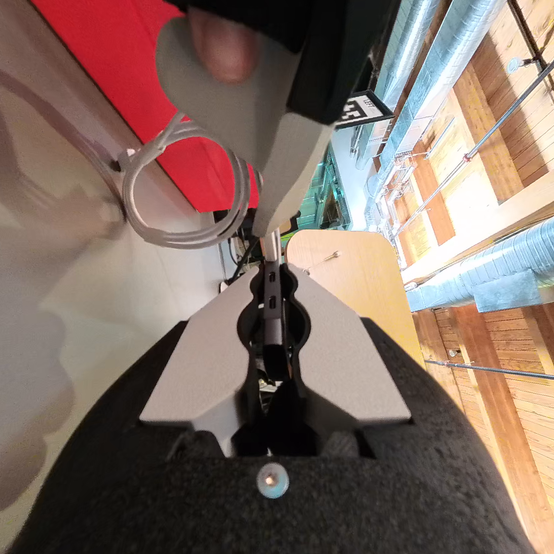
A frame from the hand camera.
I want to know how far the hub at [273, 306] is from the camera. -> About 11.1 cm from the camera.
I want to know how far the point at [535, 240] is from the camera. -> About 195.6 cm from the camera.
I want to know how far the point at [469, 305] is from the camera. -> About 386.7 cm from the camera.
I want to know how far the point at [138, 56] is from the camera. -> About 17.7 cm from the camera.
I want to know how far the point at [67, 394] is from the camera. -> About 11.1 cm from the camera.
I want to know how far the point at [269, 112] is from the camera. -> About 8.8 cm from the camera.
